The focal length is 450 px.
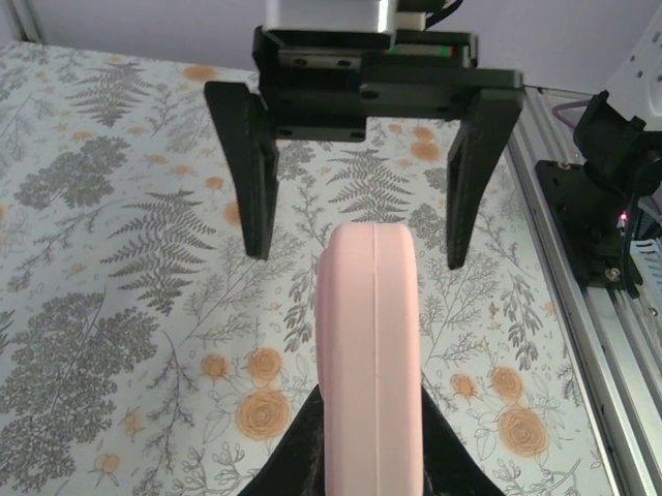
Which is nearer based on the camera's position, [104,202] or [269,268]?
[269,268]

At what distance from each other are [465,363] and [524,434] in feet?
0.232

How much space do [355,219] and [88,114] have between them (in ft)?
1.175

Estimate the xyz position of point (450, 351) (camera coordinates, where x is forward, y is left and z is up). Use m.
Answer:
(0.386, -0.105, -0.091)

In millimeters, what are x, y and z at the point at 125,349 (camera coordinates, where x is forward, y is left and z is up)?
(365, 162, -81)

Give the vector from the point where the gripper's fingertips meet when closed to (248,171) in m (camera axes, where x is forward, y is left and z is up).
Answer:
(0.106, 0.044, 0.068)

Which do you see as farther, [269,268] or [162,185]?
[162,185]

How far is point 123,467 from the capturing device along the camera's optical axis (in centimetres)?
30.9

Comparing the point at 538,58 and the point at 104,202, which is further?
the point at 538,58

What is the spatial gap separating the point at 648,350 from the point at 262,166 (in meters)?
0.402

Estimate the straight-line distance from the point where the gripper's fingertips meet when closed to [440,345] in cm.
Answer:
31.2

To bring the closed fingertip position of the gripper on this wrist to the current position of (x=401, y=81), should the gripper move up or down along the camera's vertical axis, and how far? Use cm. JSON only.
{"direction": "up", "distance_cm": 10.6}

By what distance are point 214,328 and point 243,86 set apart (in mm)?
242

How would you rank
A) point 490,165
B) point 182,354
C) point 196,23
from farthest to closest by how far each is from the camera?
1. point 196,23
2. point 182,354
3. point 490,165

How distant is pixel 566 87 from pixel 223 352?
2.261 ft

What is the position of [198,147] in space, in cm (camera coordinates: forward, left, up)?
(53.9, 15.6, 11.9)

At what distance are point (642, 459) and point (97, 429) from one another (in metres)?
0.410

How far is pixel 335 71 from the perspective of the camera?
0.210 meters

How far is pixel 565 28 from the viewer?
2.124 ft

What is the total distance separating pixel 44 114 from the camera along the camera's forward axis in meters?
0.555

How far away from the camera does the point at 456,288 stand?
0.432 metres

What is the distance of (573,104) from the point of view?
27.08 inches

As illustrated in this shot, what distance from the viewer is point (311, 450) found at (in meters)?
0.065

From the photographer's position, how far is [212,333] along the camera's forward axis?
1.250 ft

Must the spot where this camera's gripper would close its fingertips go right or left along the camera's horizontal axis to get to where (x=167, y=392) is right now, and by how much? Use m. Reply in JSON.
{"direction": "left", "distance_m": 0.131}

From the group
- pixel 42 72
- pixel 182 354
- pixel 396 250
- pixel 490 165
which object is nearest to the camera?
pixel 396 250

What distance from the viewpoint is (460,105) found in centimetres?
20.4
